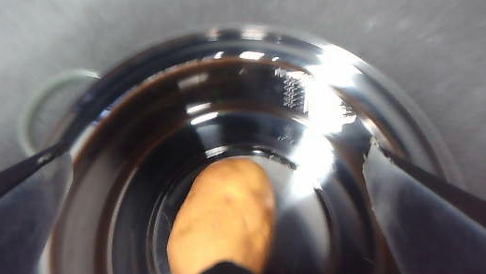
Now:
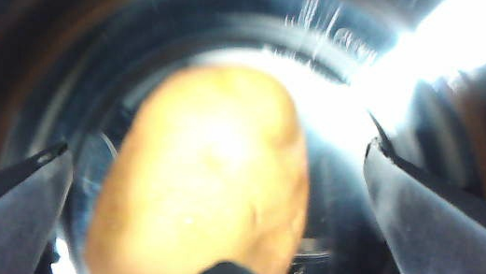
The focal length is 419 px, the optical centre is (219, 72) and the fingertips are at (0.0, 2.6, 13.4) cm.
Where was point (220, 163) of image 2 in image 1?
[229, 200]
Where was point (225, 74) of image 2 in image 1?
[234, 161]
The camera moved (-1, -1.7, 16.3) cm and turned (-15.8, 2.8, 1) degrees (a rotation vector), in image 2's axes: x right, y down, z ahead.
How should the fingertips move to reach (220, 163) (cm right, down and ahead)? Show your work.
In image 1: (229, 200)
Lens distortion: small
Corrected for the turn = (229, 200) rotated by (15.8, -2.8, -1) degrees = (210, 81)
Parallax in y = 81 - 163 = -82 px
Pixels from centre = 81 - 72 = 9 px
Depth = (focal length · move down - pixels from centre · move ahead) / parallax = (419 · (-1.7) - 9 · 16.3) / (-82) = (-712.3 - 146.7) / (-82) = -859 / (-82) = 10.5 cm
Right of the camera = (x - centre x) · depth / focal length = (220 - 219) · 10.5 / 419 = 0.0 cm
Down from the camera = (y - centre y) · depth / focal length = (163 - 72) · 10.5 / 419 = 2.3 cm
Offset = (right, down, depth) - fingertips = (0.0, 2.3, 10.5) - (0.0, 2.6, 13.4) = (0.0, -0.3, -2.9) cm
Is that point where the fingertips would close? maybe
